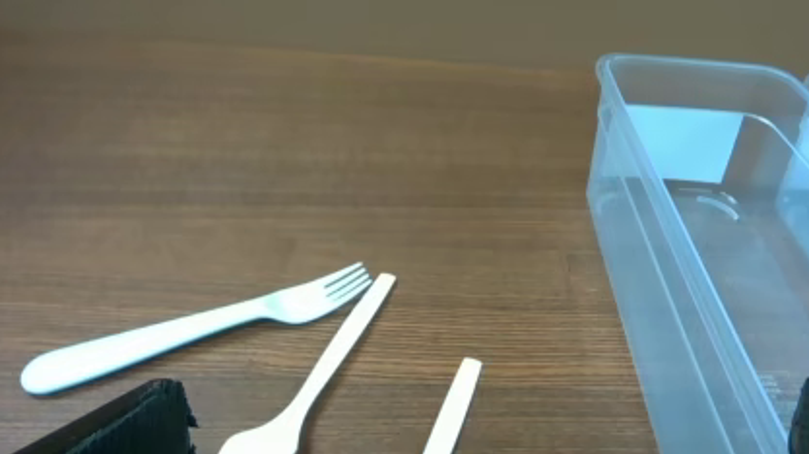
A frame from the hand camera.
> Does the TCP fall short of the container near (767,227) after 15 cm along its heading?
yes
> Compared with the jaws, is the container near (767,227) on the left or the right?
right
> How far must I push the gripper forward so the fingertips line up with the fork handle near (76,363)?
approximately 14.7 cm
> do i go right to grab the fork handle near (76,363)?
no
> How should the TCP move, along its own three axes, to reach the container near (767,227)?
right 18.8 cm / down 14.3 cm / forward 30.6 cm
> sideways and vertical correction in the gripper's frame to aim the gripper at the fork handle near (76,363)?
left 18.8 cm / down 12.3 cm
